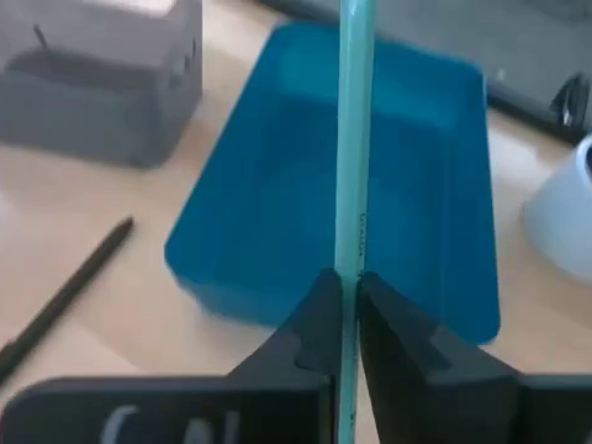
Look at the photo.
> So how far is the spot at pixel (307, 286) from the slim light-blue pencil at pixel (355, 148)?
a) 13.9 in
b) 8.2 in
b
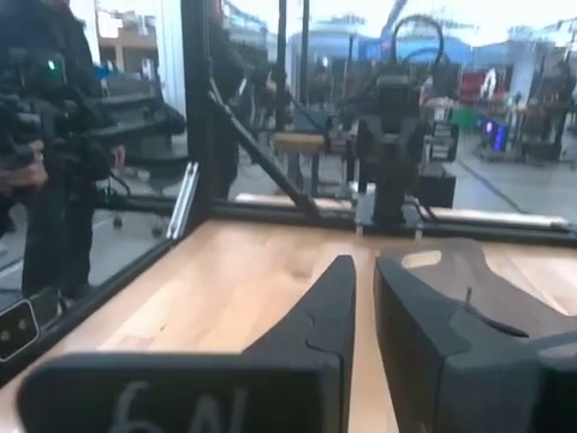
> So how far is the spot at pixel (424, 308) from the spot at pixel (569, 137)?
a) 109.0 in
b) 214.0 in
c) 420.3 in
b
